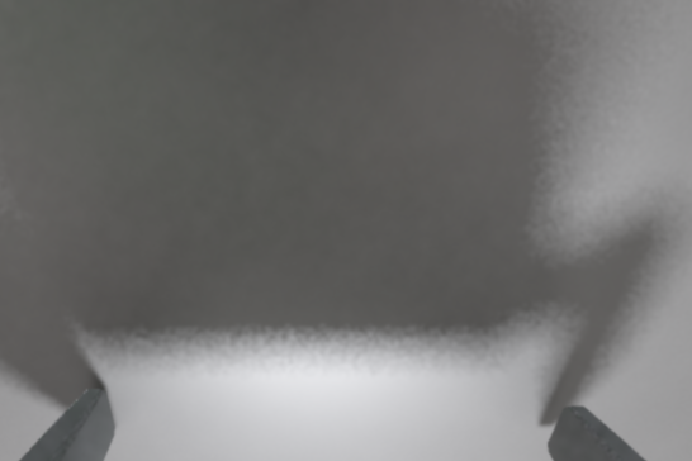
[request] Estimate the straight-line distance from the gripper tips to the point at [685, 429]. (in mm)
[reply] The gap is 85mm.
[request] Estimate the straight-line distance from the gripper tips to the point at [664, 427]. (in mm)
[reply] The gap is 80mm.
